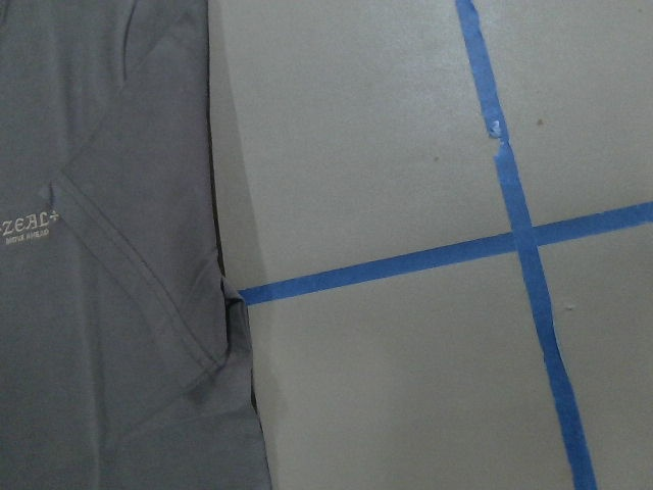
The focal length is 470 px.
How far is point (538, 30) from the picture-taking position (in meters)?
0.246

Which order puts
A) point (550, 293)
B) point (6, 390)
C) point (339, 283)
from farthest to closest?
1. point (6, 390)
2. point (339, 283)
3. point (550, 293)

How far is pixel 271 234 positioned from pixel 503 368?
141mm

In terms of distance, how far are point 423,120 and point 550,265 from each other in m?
0.099

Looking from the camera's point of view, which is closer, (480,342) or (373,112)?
(480,342)

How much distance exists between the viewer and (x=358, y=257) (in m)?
0.255

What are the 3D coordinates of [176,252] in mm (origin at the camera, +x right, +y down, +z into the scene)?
(-89, 5, 276)

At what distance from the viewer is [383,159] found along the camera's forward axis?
258 millimetres

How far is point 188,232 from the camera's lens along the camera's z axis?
0.276m

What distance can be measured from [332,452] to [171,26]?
0.894 feet

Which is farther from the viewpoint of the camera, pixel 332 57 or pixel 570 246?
pixel 332 57

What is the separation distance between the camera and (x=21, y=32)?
1.073ft

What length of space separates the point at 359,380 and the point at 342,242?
0.074 m

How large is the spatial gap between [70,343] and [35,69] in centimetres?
18.7

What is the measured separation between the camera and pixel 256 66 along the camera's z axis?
0.283 meters

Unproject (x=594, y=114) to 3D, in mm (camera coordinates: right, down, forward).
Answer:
(133, -64, 235)

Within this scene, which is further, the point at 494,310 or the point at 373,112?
the point at 373,112

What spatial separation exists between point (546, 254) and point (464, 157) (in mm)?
64

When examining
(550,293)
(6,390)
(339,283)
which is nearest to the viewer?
(550,293)

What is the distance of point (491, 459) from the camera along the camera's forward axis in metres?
0.229

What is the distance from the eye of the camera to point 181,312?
0.269 meters

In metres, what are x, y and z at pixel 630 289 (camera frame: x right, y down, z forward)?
(0.143, 0.022, 0.223)

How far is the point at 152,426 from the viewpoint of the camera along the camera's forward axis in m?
0.270
